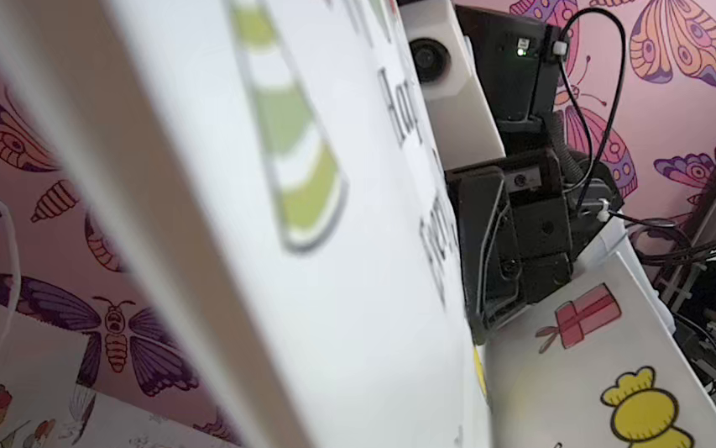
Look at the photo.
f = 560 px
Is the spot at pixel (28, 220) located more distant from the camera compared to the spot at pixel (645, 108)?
yes
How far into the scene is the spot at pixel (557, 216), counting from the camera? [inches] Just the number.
10.1
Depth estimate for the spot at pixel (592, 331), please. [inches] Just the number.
8.3
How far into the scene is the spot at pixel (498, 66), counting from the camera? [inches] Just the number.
11.9
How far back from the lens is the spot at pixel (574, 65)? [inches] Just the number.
26.9
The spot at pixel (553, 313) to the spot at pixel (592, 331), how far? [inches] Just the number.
1.0
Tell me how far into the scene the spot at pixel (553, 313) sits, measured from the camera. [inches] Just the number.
9.3
